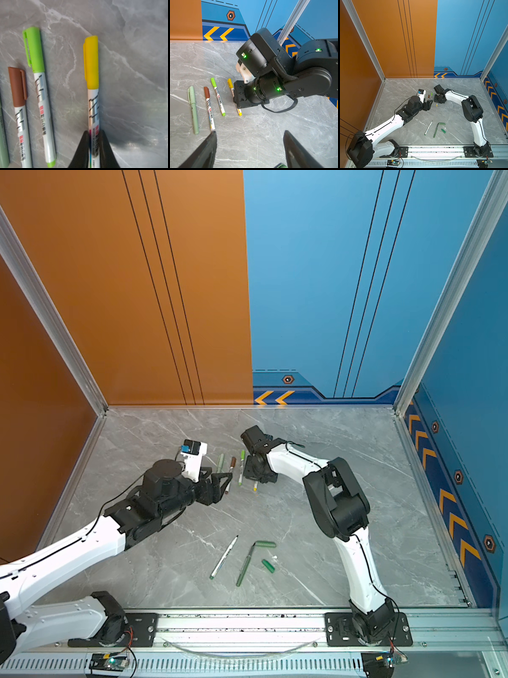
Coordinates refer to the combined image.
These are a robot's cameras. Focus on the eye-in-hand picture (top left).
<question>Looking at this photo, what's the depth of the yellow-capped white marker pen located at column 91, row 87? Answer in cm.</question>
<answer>8.5 cm.</answer>
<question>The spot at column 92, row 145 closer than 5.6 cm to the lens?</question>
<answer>No.</answer>
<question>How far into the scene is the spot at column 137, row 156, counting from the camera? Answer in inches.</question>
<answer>3.5 in.</answer>
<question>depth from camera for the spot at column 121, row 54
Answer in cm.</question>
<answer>8.1 cm.</answer>
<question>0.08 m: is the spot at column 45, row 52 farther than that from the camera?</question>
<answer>Yes.</answer>
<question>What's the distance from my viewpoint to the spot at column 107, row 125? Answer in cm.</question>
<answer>9.4 cm.</answer>
